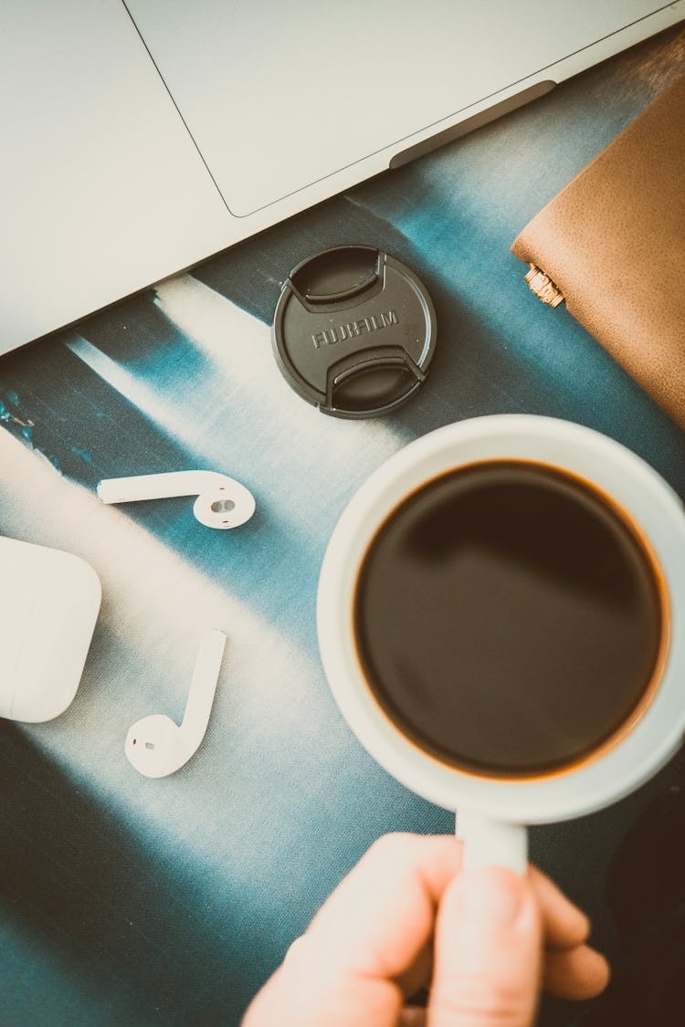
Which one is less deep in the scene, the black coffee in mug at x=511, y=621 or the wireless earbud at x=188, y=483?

It looks like the black coffee in mug is nearer.

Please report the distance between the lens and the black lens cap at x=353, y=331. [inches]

Maybe 8.5 inches.

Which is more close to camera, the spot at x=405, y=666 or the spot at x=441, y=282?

That would be the spot at x=405, y=666.

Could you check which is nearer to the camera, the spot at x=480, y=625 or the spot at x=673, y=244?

Should be the spot at x=480, y=625.

